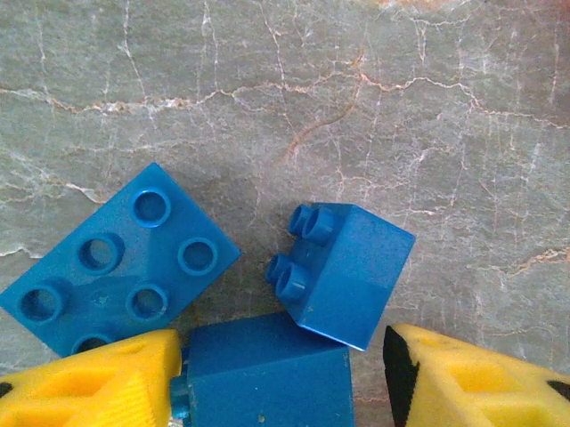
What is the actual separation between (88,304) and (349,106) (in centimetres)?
9.4

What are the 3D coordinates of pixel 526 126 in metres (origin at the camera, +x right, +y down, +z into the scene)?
(0.092, -0.033, 0.130)

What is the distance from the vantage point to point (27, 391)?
62 millimetres

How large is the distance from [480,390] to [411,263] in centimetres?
5.5

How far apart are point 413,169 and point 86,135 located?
0.338 feet

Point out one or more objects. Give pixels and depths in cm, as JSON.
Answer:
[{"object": "blue plate", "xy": [117, 261], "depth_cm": 8.0}]

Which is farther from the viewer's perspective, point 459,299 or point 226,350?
point 459,299

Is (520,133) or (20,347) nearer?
(20,347)

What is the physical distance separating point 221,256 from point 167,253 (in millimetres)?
13

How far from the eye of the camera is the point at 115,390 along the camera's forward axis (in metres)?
0.06

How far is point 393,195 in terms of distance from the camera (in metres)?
0.12

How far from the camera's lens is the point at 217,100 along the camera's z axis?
0.345 feet

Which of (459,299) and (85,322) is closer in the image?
(85,322)

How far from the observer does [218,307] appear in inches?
4.27

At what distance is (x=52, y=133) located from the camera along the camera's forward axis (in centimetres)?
9.6

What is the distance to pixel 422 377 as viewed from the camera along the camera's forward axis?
0.222 feet

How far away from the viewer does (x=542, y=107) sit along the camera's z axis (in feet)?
0.43

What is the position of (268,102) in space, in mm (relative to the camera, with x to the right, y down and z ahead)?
(-4, -35, 108)
